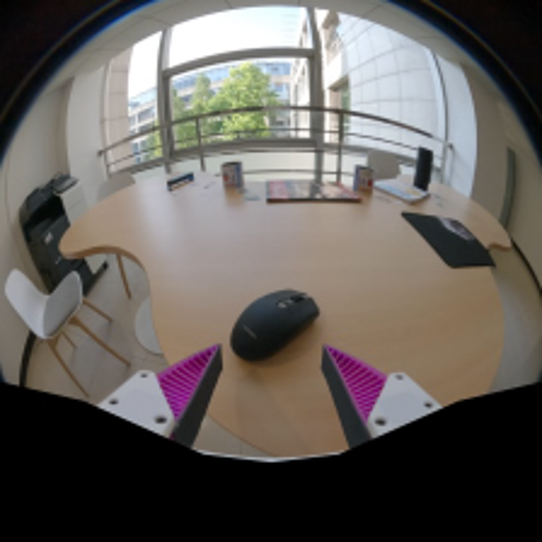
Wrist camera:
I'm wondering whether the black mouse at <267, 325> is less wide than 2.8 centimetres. nope
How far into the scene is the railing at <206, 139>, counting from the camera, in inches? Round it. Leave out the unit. 66
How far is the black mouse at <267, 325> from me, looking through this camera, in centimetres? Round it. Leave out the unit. 21
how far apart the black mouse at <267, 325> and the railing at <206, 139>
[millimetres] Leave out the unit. 2056
